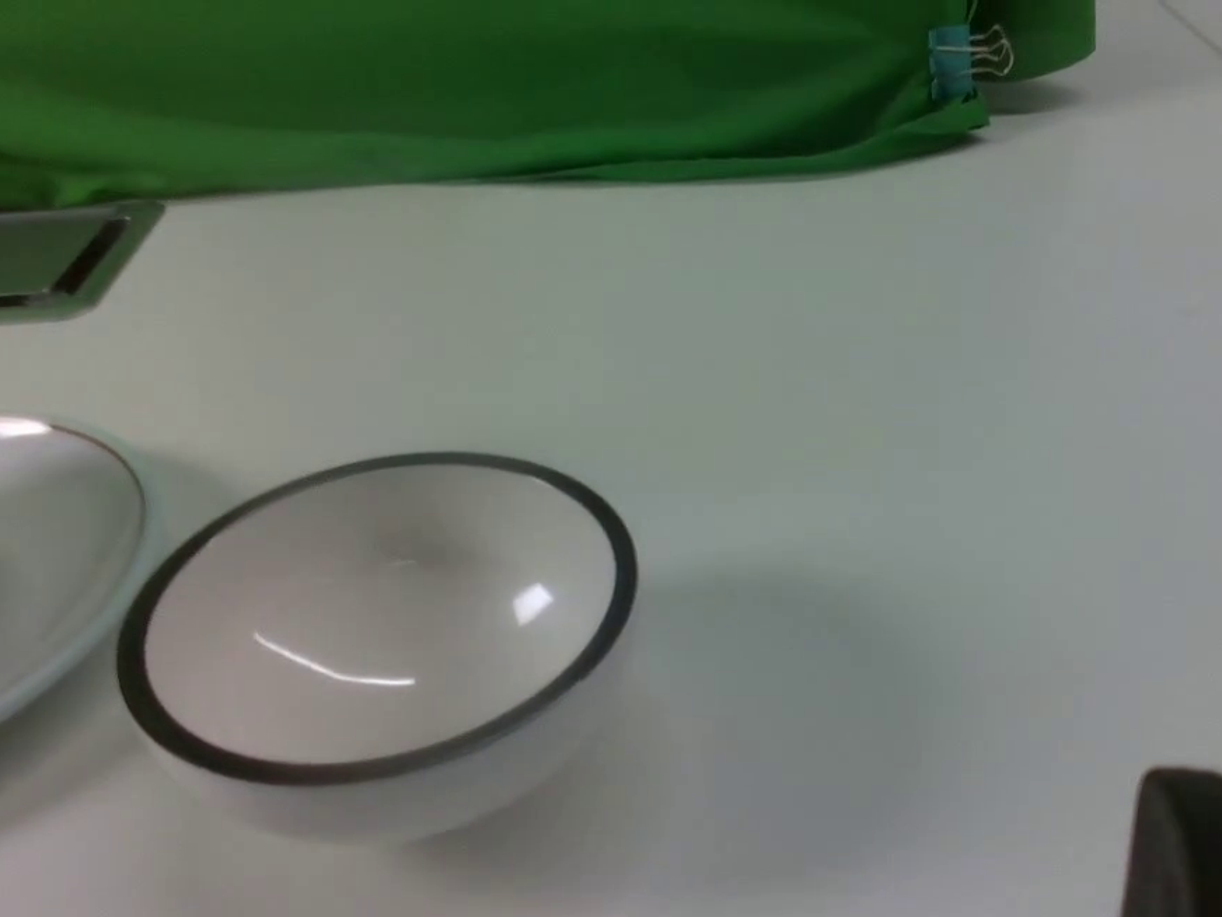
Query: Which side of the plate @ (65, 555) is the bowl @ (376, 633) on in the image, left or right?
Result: right
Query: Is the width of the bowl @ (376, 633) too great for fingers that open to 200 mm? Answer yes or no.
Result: no
